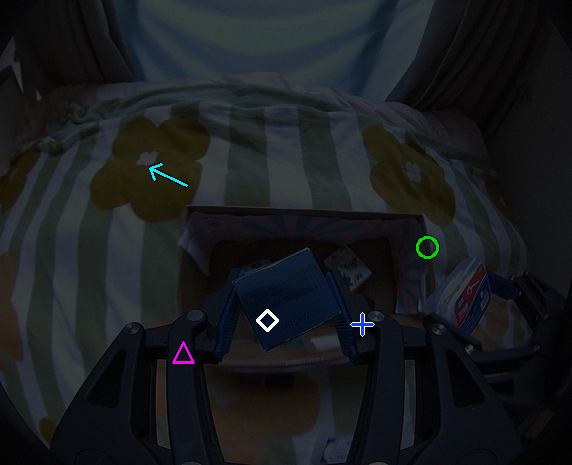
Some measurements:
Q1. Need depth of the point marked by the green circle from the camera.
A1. It's roughly 0.282 meters from the lens.

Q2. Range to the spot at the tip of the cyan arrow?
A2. The depth is 0.359 meters.

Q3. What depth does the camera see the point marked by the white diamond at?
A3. Looks like 0.087 meters.

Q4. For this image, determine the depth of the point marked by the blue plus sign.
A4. 0.072 meters, roughly.

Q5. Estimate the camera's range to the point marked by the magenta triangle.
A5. The depth is 0.055 meters.

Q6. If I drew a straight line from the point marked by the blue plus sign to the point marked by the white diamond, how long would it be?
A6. Close to 0.039 meters.

